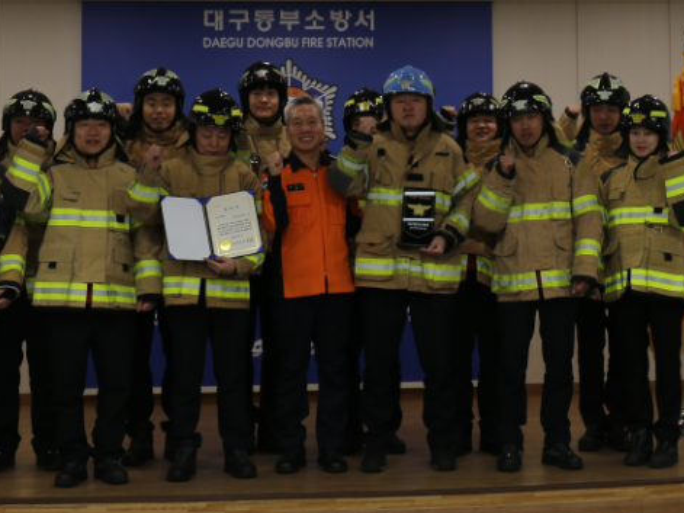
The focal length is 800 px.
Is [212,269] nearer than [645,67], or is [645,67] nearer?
[212,269]

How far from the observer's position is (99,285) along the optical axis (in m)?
3.59

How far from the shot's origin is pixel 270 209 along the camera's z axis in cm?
383

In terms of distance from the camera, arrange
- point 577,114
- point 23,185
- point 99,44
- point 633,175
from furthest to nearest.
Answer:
point 99,44, point 577,114, point 633,175, point 23,185

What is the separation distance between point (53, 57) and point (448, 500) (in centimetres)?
508

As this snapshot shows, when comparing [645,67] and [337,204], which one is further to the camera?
[645,67]

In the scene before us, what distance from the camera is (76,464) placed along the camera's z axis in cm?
360

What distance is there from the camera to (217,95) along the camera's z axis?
3810mm

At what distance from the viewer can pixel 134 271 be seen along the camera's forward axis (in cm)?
376

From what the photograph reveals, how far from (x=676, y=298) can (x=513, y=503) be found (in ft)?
4.45

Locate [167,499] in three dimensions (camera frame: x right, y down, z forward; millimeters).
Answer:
(-739, 1029, 3354)

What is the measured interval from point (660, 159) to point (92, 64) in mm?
4614

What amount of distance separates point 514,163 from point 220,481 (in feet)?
6.86

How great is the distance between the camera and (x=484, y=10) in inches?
278

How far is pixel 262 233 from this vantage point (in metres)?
3.89

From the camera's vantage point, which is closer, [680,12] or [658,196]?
[658,196]

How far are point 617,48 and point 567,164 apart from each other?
3.72m

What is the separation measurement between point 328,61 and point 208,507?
4.49 metres

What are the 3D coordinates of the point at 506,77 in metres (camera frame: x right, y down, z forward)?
(1.44, -1.57, 7.11)

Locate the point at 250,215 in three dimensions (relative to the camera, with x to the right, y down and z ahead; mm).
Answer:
(-439, -195, 3815)

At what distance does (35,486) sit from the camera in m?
3.60

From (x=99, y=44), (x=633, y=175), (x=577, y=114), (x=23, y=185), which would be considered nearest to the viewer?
(x=23, y=185)

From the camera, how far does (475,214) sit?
158 inches
